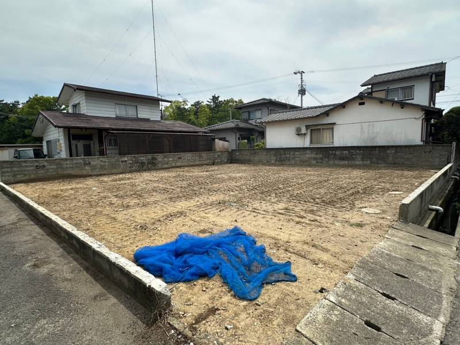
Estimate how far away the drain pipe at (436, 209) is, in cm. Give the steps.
Edge pixels: (428, 206), (443, 211)
Real size: about 35.6 cm
Size in the image = sqrt((443 - 428)^2 + (211 - 206)^2) = 16 px
Focal length: about 230 px
Distance = focal length * real size / size in the image = 230 * 35.6 / 16 = 511.8 cm
